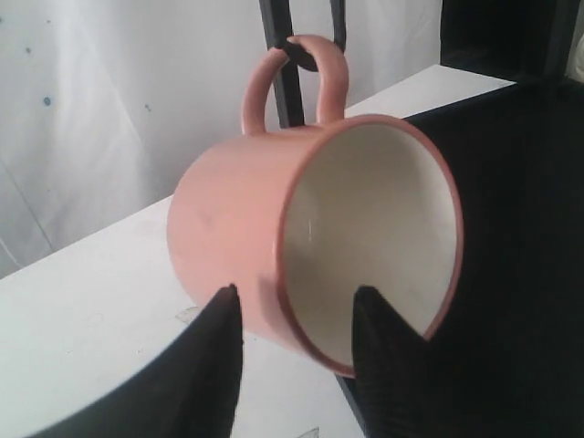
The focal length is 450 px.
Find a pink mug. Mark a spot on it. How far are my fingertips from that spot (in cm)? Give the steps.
Where the fingertips would meet: pixel (296, 318), depth ≈ 12.0 cm
Pink mug: pixel (390, 228), depth ≈ 18.5 cm
Ahead = object depth - fingertip depth = 18.5 - 12.0 = 6.5 cm
Right of the fingertips ≈ 3.9 cm
Down from the fingertips ≈ -2.0 cm
Distance = sqrt(ahead^2 + right^2 + down^2) = sqrt(6.5^2 + 3.9^2 + (-2.0)^2) = 7.8 cm
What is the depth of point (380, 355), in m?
0.10
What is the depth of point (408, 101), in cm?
77.8
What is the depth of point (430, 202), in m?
0.18
